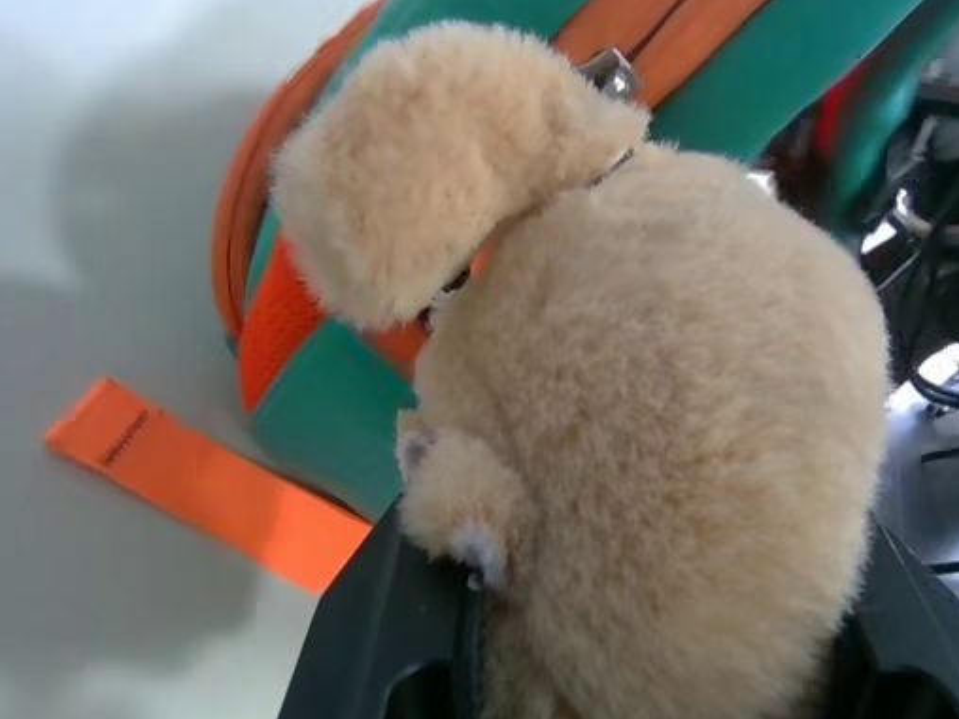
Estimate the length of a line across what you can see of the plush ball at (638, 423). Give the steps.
Real size: about 4.9 cm
Edges: (401, 508), (885, 336)
Size in the image = sqrt((885 - 401)^2 + (508 - 336)^2) = 514 px
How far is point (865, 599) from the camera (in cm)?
6.4
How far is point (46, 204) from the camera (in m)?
0.23
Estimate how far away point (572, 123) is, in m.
0.08
